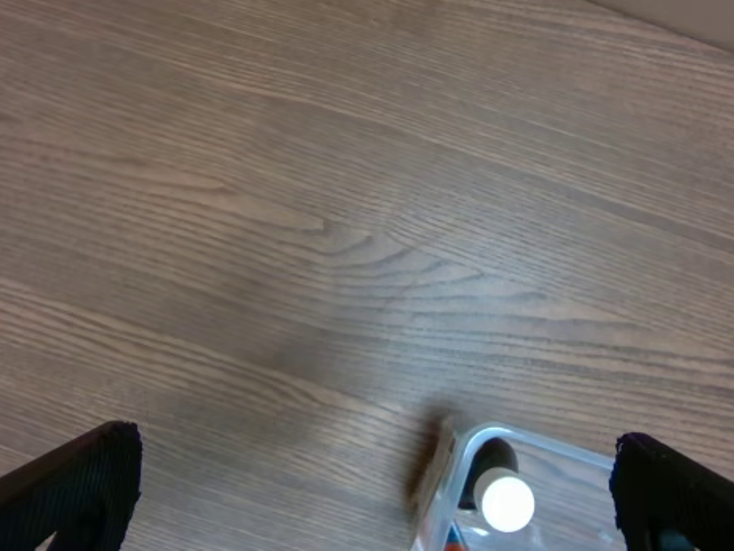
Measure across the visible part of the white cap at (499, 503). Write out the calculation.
Actual span ≈ 3.0 cm
Endpoints: (484, 519), (522, 481)
Apparent span = √((522 - 484)² + (519 - 481)²) = 54 px
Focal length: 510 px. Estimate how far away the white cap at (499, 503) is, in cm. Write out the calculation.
Distance from the camera = focal length · actual span / apparent span = 510 · 3.0 / 54 = 28.3 cm
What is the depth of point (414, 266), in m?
0.404
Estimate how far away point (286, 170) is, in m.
0.403
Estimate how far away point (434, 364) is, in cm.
39.8
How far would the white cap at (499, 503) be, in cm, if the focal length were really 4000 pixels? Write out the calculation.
Distance from the camera = focal length · actual span / apparent span = 4000 · 3.0 / 54 = 222.2 cm
